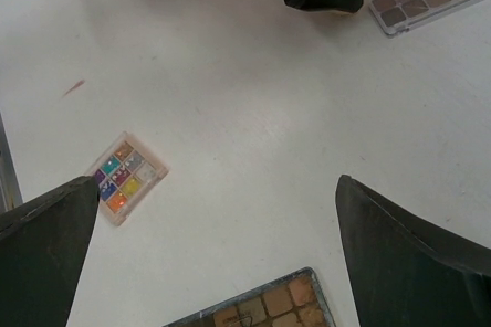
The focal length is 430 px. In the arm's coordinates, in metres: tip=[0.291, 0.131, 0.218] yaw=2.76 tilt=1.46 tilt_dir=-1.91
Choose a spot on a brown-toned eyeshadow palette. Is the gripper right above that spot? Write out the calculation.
Brown-toned eyeshadow palette: at (280, 320)
Going straight down, the gripper lands at: (313, 303)
Offset right in the image ~ -0.025 m
Offset up in the image ~ -0.010 m
Image right, in the arm's axes = (cos(yaw), sin(yaw)) = (cos(2.76), sin(2.76)) = (-0.928, 0.372)
Image up, in the arm's axes = (-sin(yaw), cos(yaw)) = (-0.372, -0.928)
Move = offset right * image right + offset up * image up = -0.025 * (-0.928, 0.372) + (-0.010) * (-0.372, -0.928) = (0.027, 0.000) m
Goal = tip + move = (0.291, 0.131) + (0.027, 0.000) = (0.318, 0.131) m
Distance to move = sqrt(0.027**2 + 0.000**2) = 0.027 m
Lined up (within 0.02 m)? 0.027 >= 0.02, so no
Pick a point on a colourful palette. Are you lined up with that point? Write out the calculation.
Colourful palette: at (127, 171)
Going straight down, the gripper lands at: (313, 303)
Offset right in the image ~ -0.171 m
Offset up in the image ~ 0.134 m
Image right, in the arm's axes = (cos(yaw), sin(yaw)) = (cos(2.76), sin(2.76)) = (-0.928, 0.372)
Image up, in the arm's axes = (-sin(yaw), cos(yaw)) = (-0.372, -0.928)
Move = offset right * image right + offset up * image up = -0.171 * (-0.928, 0.372) + 0.134 * (-0.372, -0.928) = (0.109, -0.188) m
Goal = tip + move = (0.291, 0.131) + (0.109, -0.188) = (0.400, -0.057) m
Distance to move = sqrt(0.109**2 + (-0.188)**2) = 0.217 m
Lined up (within 0.02 m)? 0.217 >= 0.02, so no
